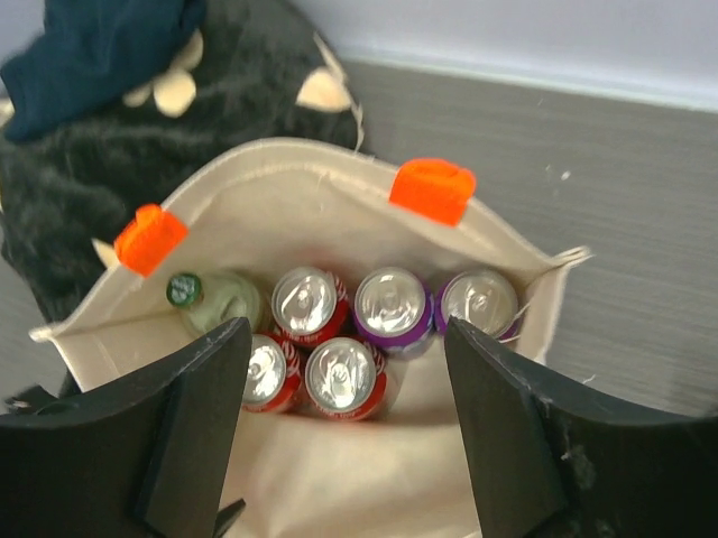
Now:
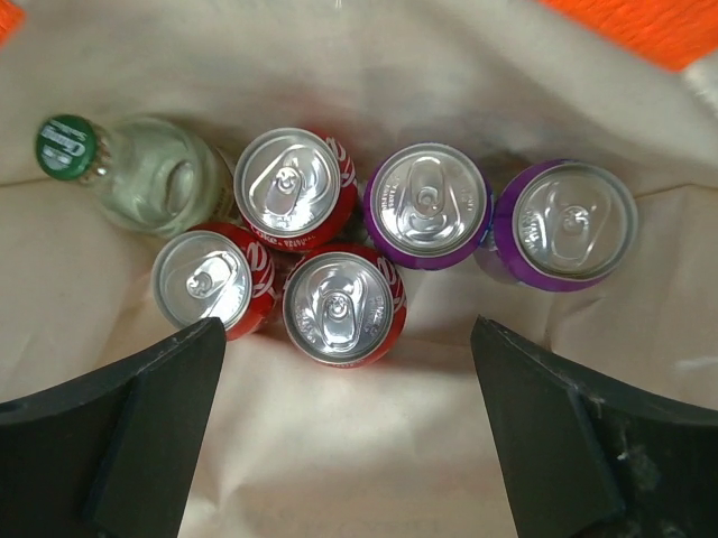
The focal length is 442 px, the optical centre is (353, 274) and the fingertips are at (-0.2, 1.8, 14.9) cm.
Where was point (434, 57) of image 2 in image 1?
[380, 224]
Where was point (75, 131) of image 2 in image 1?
[189, 280]
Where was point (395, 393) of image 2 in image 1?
[390, 445]
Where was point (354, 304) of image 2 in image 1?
[350, 371]
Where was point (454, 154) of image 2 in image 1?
[402, 271]
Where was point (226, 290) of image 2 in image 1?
[269, 373]
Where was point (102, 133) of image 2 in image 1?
[201, 280]
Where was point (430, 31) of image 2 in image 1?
[371, 214]
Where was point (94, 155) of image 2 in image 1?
[200, 292]
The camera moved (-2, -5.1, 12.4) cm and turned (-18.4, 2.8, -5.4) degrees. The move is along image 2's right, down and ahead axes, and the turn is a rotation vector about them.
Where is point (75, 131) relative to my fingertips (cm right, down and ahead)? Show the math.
Same point in image 1: (189, 280)
Lens distortion: small
With the camera's turn undone = (189, 280) rotated by (18.4, -2.8, 5.4) degrees = (161, 114)
Parallax in x = 161 - 75 = 86 px
Pixels from centre = 161 - 353 = -192 px
Depth = (focal length * move right - pixels from centre * move ahead) / parallax = (442 * (-2) - (-192) * 12.4) / 86 = (-884 - (-2380.8)) / 86 = 1496.8 / 86 = 17.4 cm
Right of the camera ~ -11.1 cm
Down from the camera ~ -5.7 cm
From the fingertips = (right, down, depth) - fingertips = (-11.1, -5.7, 17.4) - (-0.2, 1.8, 14.9) = (-10.9, -7.5, 2.5) cm
Is that point where the fingertips would close? no
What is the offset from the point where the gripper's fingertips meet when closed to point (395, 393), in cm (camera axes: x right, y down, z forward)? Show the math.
Same point in image 1: (390, 445)
Lens distortion: small
With the camera's turn undone = (390, 445) rotated by (18.4, -2.8, 5.4) degrees = (358, 297)
Parallax in y = 297 - 393 = -96 px
Pixels from centre = 297 - 274 = 23 px
Depth = (focal length * move down - pixels from centre * move ahead) / parallax = (442 * (-5.1) - 23 * 12.4) / (-96) = (-2254.2 - 285.2) / (-96) = -2539.4 / (-96) = 26.5 cm
Right of the camera = (x - centre x) * depth / focal length = (395 - 353) * 26.5 / 442 = 2.5 cm
Down from the camera = (y - centre y) * depth / focal length = (393 - 274) * 26.5 / 442 = 7.1 cm
From the fingertips = (right, down, depth) - fingertips = (2.5, 7.1, 26.5) - (-0.2, 1.8, 14.9) = (2.7, 5.3, 11.6) cm
Is that point where the fingertips would close? no
